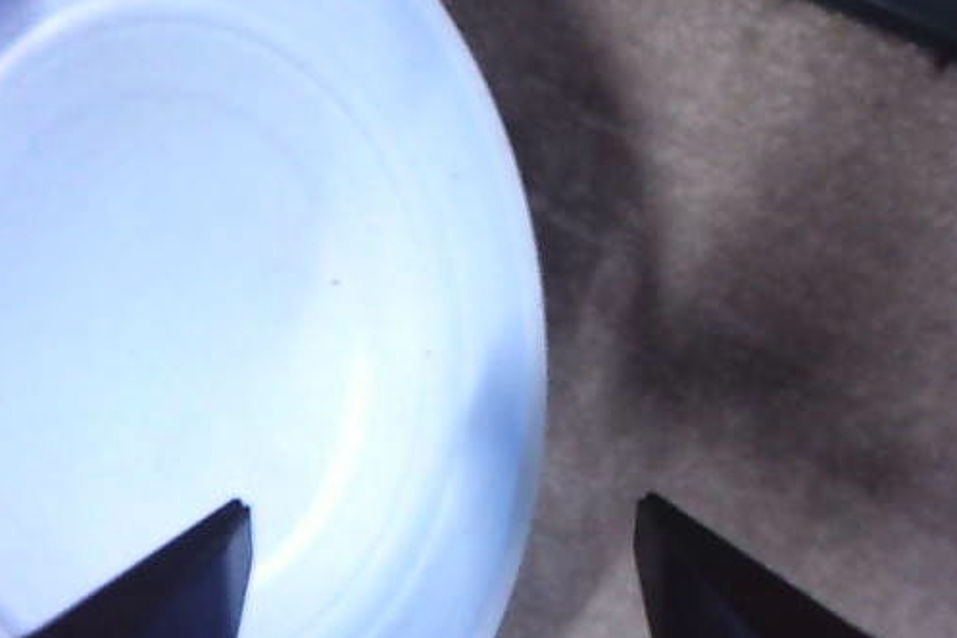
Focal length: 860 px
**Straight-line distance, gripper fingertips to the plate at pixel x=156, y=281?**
About 9 cm from the plate at pixel x=156, y=281.

